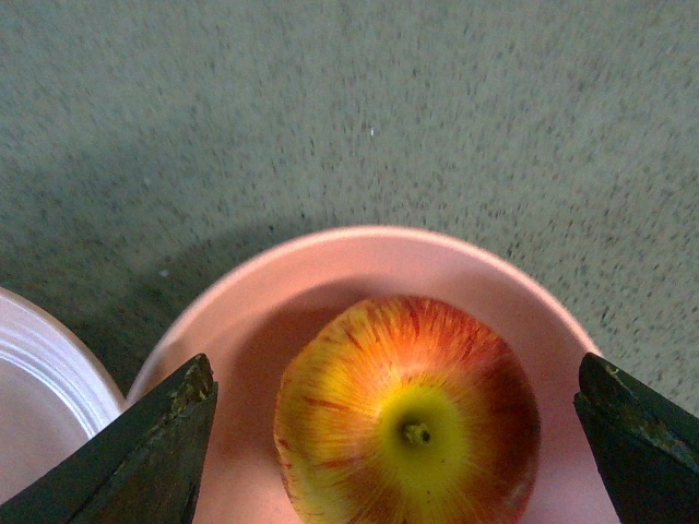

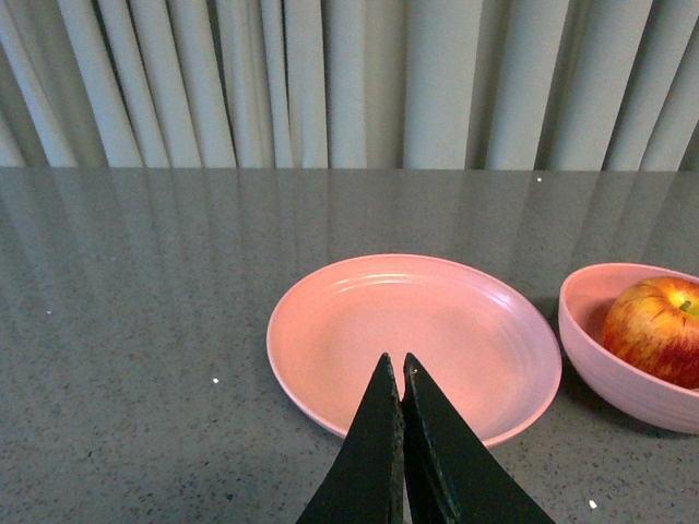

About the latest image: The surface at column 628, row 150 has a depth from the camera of 0.657 meters.
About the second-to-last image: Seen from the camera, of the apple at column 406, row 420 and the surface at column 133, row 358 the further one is the surface at column 133, row 358.
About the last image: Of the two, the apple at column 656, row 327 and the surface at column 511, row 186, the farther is the surface at column 511, row 186.
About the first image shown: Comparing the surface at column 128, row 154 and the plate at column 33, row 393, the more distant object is the surface at column 128, row 154.
